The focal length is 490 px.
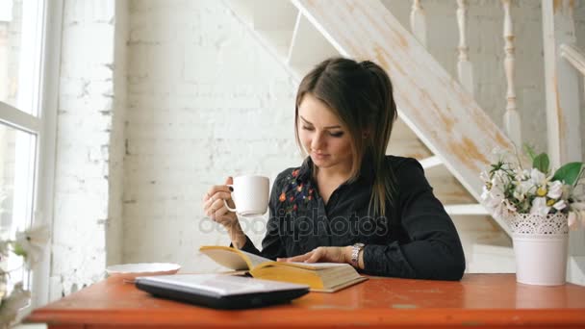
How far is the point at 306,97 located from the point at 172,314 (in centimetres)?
85

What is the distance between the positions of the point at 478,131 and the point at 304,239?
80 cm

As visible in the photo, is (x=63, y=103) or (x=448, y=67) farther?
(x=448, y=67)

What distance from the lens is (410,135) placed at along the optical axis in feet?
7.38

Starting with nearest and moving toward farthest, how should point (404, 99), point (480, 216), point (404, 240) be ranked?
1. point (404, 240)
2. point (404, 99)
3. point (480, 216)

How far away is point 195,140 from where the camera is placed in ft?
7.59

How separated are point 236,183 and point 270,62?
131 cm

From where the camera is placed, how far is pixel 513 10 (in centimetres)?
254

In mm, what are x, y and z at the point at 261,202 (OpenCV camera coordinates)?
(-74, 90, 1160)

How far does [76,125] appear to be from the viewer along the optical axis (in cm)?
200

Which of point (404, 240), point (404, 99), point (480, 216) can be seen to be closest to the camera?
point (404, 240)

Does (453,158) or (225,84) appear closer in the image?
(453,158)

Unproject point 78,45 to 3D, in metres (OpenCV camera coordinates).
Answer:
(-0.88, -0.49, 2.02)

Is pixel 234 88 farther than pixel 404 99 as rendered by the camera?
Yes

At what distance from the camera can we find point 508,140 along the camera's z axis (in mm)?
1785

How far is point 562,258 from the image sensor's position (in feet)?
3.34

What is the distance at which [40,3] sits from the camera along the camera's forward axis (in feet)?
6.40

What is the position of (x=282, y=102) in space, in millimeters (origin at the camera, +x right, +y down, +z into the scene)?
(-48, -297, 2348)

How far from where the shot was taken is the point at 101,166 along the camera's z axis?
2020 millimetres

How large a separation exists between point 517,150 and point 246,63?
126 centimetres

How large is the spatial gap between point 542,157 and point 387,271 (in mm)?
425

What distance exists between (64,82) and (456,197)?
1.78 meters

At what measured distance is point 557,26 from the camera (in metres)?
1.78
